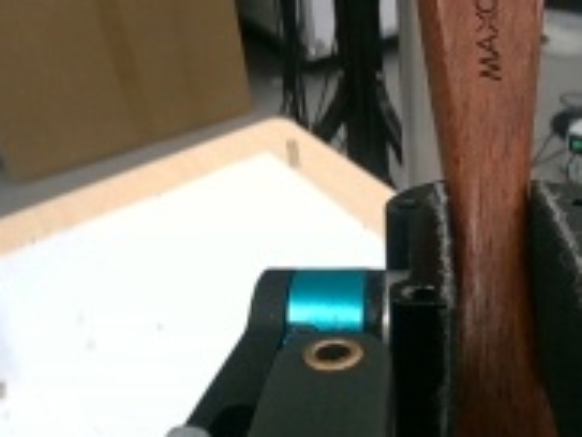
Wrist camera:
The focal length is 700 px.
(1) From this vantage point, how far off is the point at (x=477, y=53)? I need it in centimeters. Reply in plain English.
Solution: It's 9.5 centimetres away.
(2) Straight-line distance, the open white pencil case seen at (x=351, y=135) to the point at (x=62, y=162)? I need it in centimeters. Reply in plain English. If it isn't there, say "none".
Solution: none
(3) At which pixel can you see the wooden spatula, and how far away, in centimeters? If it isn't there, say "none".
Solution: (x=487, y=155), 9.6 centimetres
